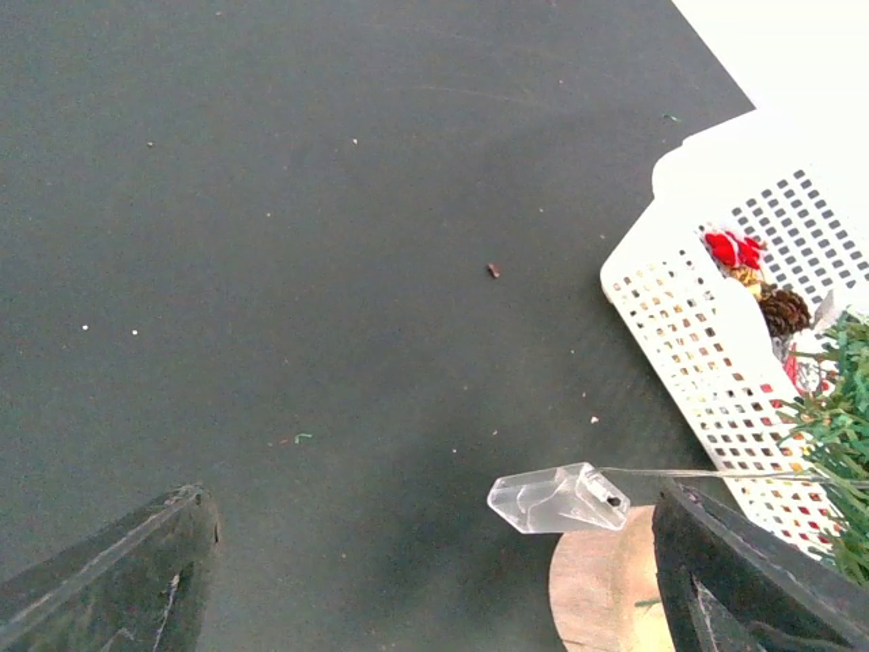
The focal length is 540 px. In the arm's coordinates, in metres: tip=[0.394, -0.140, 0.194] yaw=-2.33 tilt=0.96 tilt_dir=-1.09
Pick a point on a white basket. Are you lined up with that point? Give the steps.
White basket: at (713, 329)
Going straight down, the gripper lands at: (275, 551)
Offset right in the image ≈ 0.228 m
Offset up in the image ≈ 0.128 m
Image right, in the arm's axes = (cos(yaw), sin(yaw)) = (cos(-2.33), sin(-2.33)) = (-0.688, -0.725)
Image up, in the arm's axes = (-sin(yaw), cos(yaw)) = (0.725, -0.688)
Move = offset right * image right + offset up * image up = 0.228 * (-0.688, -0.725) + 0.128 * (0.725, -0.688) = (-0.064, -0.253) m
Target = tip + move = (0.394, -0.140) + (-0.064, -0.253) = (0.330, -0.393) m
Length of the move = sqrt((-0.064)^2 + (-0.253)^2) = 0.261 m
Lined up (within 0.02 m)? 0.261 >= 0.02, so no
